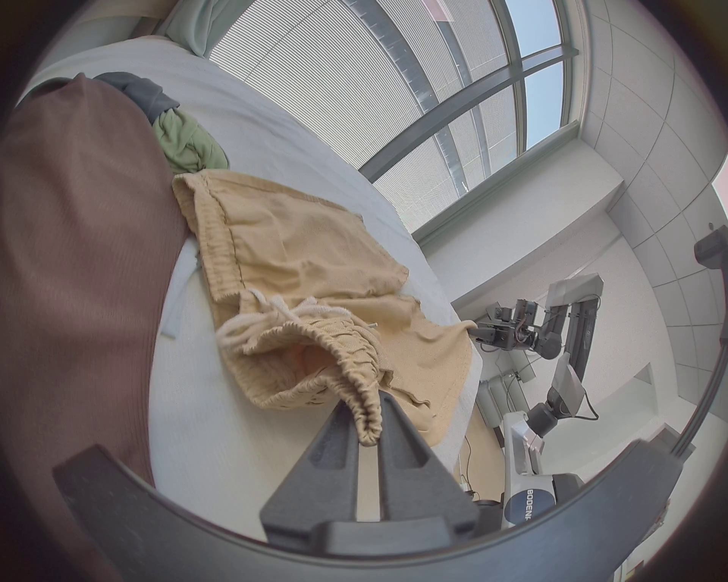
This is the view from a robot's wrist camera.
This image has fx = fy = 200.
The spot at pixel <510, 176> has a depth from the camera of 1641 mm.
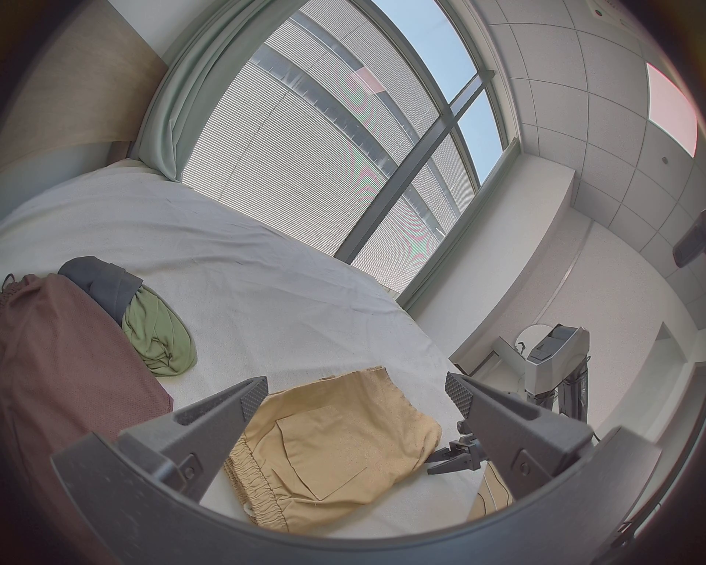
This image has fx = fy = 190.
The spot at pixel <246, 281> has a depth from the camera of 486 mm.
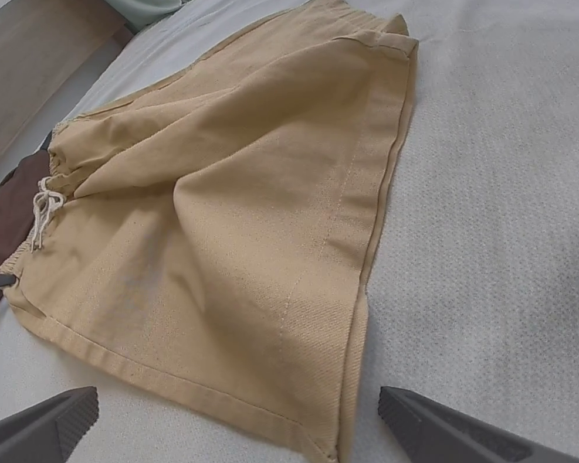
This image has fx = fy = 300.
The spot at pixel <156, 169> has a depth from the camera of 184 mm.
